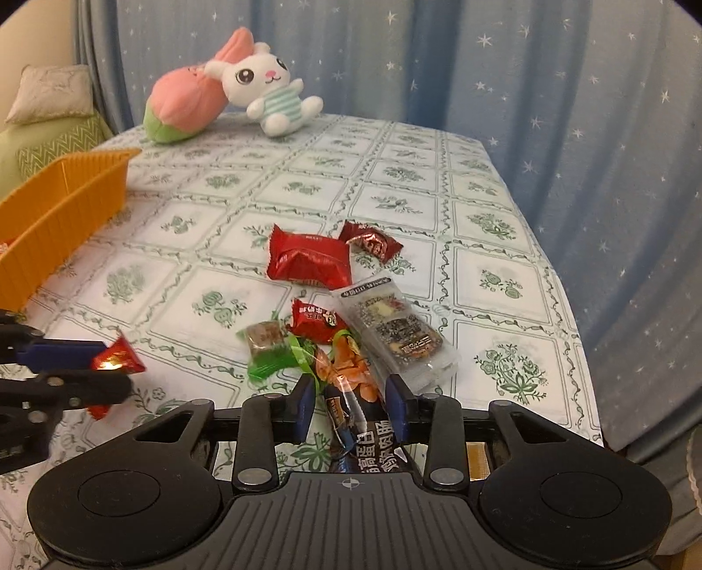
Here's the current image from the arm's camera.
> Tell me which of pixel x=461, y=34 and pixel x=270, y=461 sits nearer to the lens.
pixel x=270, y=461
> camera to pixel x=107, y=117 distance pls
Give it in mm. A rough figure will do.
968
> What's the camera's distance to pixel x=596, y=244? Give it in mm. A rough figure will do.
568
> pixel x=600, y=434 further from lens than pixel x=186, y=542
Yes.
